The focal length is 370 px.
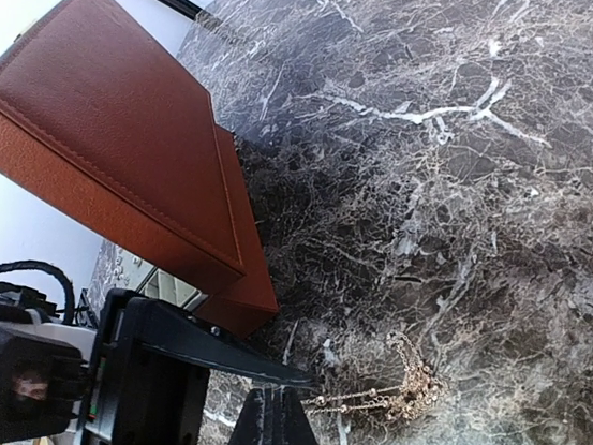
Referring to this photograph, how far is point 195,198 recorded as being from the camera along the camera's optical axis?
0.206 m

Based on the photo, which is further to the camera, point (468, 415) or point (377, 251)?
point (377, 251)

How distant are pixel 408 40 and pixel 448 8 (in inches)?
1.63

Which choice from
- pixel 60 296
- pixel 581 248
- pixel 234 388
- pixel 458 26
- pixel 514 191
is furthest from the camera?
pixel 60 296

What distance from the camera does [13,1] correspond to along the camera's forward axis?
527 millimetres

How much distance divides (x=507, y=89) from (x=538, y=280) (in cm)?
10.8

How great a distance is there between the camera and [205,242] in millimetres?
188

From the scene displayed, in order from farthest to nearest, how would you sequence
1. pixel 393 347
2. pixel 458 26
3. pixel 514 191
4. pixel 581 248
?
1. pixel 458 26
2. pixel 393 347
3. pixel 514 191
4. pixel 581 248

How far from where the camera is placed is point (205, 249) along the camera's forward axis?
0.614ft

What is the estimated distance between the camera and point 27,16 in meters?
0.557

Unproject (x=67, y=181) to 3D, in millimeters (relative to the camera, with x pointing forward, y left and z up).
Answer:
(130, 94, 17)

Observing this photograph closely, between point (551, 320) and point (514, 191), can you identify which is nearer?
point (551, 320)

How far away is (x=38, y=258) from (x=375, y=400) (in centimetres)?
75.6

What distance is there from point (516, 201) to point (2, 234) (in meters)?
0.839

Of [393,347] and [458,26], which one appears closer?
[393,347]

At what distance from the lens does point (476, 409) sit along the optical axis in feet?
0.469

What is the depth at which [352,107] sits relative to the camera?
27.0cm

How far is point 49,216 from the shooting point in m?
0.660

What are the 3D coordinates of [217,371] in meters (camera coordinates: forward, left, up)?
(0.286, 0.065, -0.125)

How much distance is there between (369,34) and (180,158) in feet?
0.627

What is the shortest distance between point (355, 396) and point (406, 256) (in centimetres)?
8.4

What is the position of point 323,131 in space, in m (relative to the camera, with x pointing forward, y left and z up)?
(0.286, -0.022, 0.072)

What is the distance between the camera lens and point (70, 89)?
140mm
